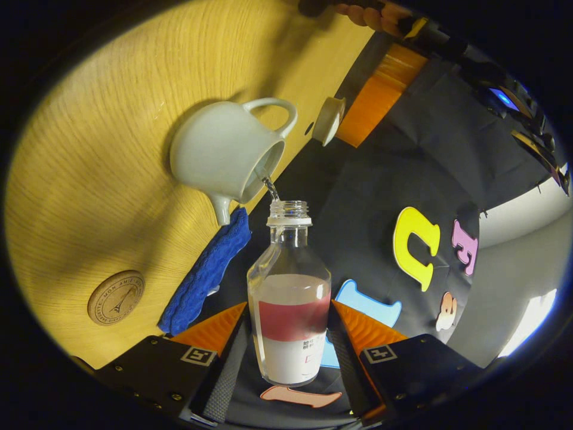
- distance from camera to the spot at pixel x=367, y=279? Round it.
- Close to 54 cm.
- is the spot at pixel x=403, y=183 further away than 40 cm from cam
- yes
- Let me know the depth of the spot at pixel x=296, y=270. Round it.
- That's 11 cm.
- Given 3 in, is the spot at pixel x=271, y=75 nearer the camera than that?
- no
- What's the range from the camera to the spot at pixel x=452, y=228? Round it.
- I'd estimate 71 cm.
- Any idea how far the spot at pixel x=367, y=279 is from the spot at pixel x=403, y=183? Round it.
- About 48 cm, straight-line.
